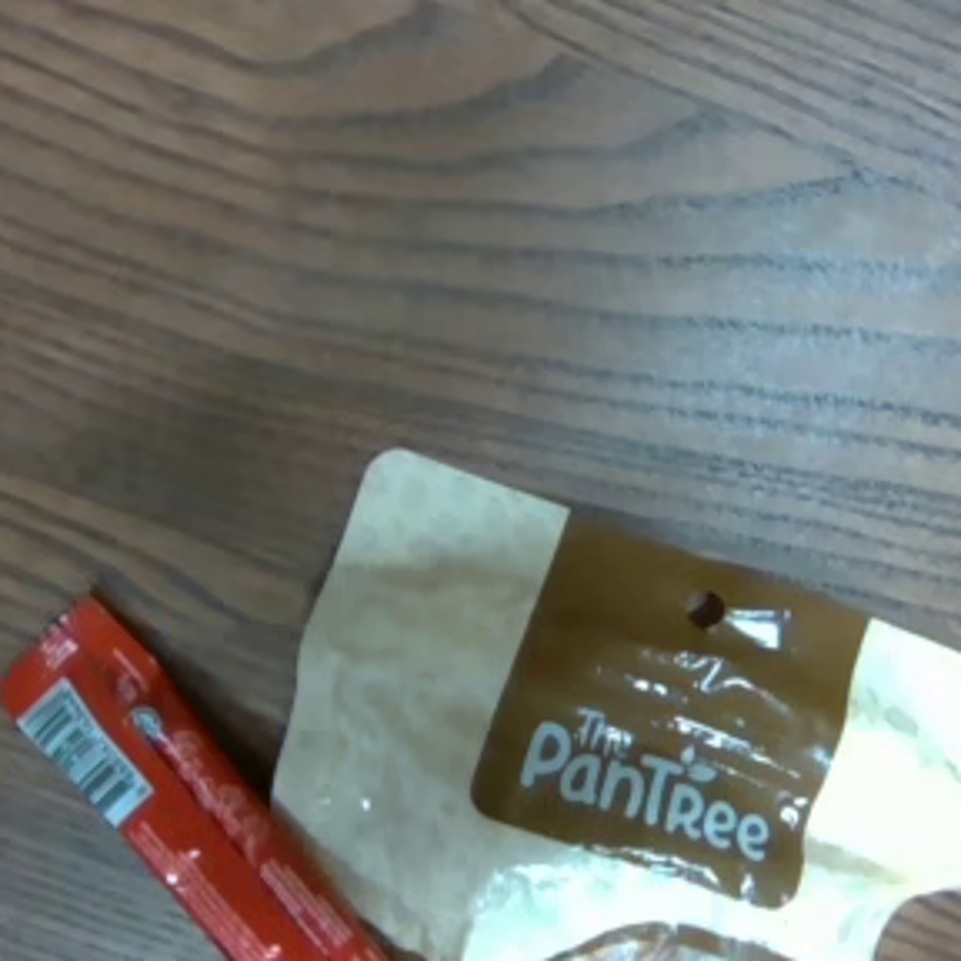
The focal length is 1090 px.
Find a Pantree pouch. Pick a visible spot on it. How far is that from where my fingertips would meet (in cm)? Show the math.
Where the fingertips would meet: at (536, 918), depth: about 9.5 cm
Pantree pouch: at (635, 769), depth: about 22.0 cm
Ahead = object depth - fingertip depth = 22.0 - 9.5 = 12.5 cm
Right of the fingertips: about 1.9 cm
Down from the fingertips: about 1.4 cm
Total distance = sqrt(ahead^2 + right^2 + down^2) = sqrt(12.5^2 + 1.9^2 + 1.4^2) = 12.7 cm
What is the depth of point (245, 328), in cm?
22.7
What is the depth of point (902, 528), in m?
0.237
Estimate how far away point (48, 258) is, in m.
0.224
